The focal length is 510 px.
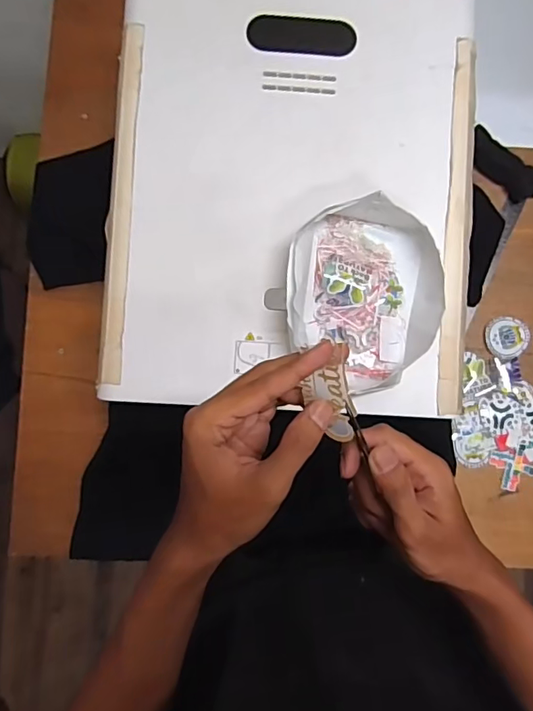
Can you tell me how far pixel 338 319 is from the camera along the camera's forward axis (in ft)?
1.808

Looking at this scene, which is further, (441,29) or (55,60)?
(55,60)

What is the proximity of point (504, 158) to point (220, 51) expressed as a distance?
42.2 centimetres

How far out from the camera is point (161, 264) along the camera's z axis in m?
0.577

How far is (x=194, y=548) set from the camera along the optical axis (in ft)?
1.031

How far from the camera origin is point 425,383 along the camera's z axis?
1.808ft

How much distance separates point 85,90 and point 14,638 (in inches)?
56.22

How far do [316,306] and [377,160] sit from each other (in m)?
0.182

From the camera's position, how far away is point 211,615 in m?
0.446

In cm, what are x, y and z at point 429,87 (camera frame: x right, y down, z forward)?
(18.4, -30.2, 58.3)

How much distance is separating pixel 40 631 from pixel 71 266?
117.8 cm

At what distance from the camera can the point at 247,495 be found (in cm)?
30.2

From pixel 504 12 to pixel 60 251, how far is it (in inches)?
30.37

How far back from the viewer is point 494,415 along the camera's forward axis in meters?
0.702

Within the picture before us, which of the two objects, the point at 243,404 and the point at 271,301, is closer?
the point at 243,404

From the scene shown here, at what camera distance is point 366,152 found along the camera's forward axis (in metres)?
0.582

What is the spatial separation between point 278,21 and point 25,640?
160.5 centimetres

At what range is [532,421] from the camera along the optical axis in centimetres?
70.3

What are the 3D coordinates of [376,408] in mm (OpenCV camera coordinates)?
(120, 58, 549)

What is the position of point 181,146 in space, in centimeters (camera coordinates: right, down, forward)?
(-9.3, -23.0, 58.5)

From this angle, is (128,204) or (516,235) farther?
(516,235)

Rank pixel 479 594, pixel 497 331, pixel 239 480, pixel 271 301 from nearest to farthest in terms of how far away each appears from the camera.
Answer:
pixel 239 480 → pixel 479 594 → pixel 271 301 → pixel 497 331

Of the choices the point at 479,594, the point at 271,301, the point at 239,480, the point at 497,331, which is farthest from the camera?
the point at 497,331
